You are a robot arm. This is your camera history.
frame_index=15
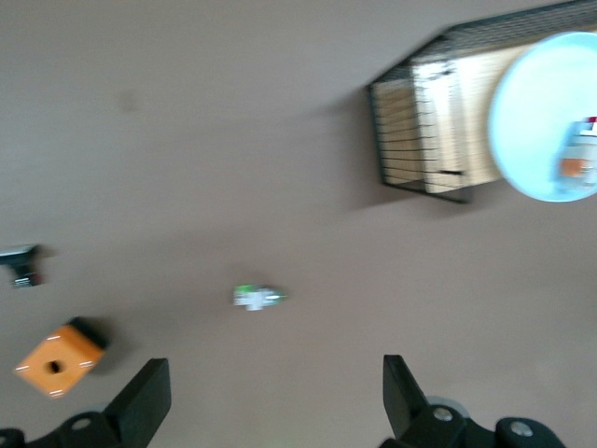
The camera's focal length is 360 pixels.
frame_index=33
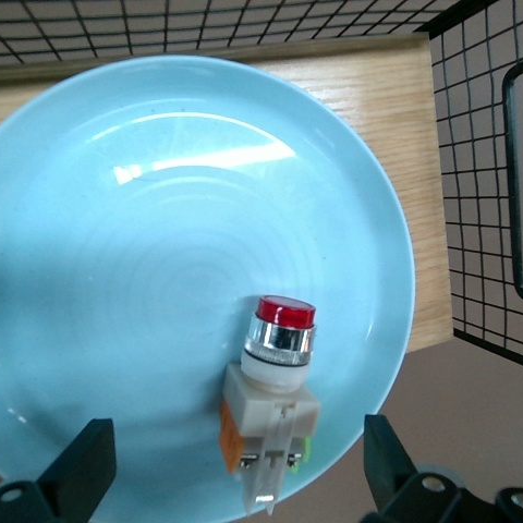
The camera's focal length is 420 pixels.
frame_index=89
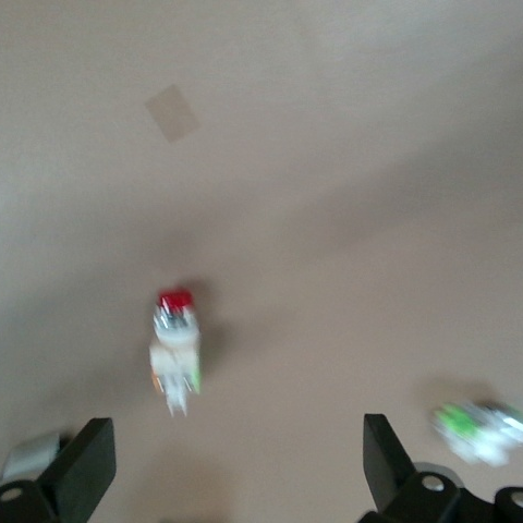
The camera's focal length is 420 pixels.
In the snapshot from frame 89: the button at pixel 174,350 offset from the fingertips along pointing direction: 123 millimetres.
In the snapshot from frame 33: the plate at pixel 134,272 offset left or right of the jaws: 43 millimetres left.
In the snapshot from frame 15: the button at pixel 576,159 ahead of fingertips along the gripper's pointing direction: 257 millimetres.
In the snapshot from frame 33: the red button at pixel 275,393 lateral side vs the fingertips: Right.
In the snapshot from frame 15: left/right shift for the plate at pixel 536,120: 279 millimetres right.
